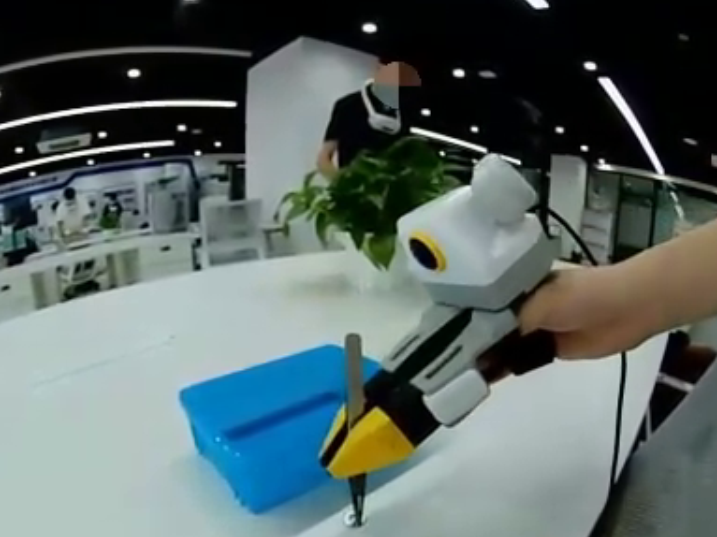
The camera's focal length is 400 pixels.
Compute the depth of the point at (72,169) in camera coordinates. about 432.8 cm
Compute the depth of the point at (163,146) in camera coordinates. about 494.4 cm
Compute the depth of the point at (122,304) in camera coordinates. about 80.7 cm
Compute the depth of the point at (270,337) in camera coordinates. about 56.6 cm
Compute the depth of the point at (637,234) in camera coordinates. about 471.2 cm
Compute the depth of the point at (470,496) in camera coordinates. about 24.0 cm
